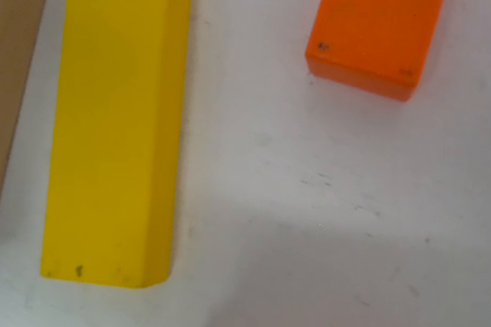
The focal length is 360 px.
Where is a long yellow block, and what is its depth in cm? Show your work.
Position in the image: (128, 5)
Edge pixels: (57, 98), (181, 110)
Size in pixels = sqrt((181 - 57)^2 + (110 - 98)^2) = 125 px
Real size ≈ 3.1 cm
Depth = focal length * real size / size in pixels = 360 * 3.1 / 125 = 8.9 cm
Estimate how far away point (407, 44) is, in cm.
8.3
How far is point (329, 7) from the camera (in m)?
0.086
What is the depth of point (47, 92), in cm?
10.6
